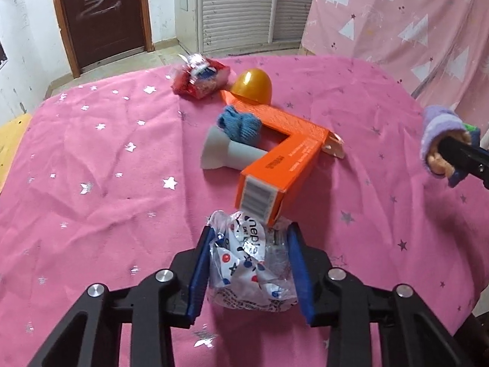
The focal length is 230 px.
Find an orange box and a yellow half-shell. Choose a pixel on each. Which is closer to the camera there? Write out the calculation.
Orange box: pixel (279, 177), depth ≈ 11.8 cm
Yellow half-shell: pixel (251, 86), depth ≈ 20.5 cm
Comparison: 11.8 < 20.5
Answer: orange box
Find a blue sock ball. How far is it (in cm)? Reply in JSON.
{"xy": [241, 126], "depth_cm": 17.6}
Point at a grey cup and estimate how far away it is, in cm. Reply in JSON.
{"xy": [225, 154], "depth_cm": 16.4}
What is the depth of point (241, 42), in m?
1.895
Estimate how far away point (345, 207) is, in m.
0.166
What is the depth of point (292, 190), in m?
0.125
